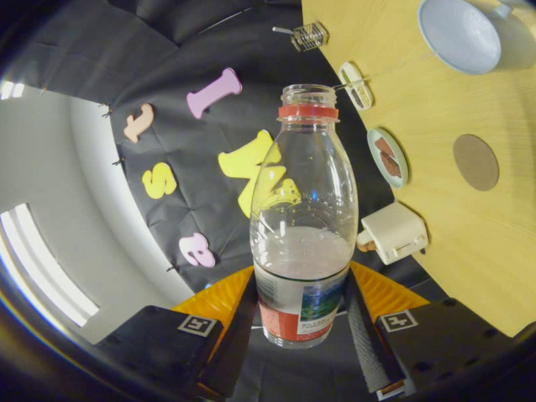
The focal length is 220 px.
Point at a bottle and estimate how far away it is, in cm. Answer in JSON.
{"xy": [304, 205], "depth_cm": 9.3}
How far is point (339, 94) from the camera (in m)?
0.757
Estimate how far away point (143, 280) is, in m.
1.707
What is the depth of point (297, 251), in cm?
9.4
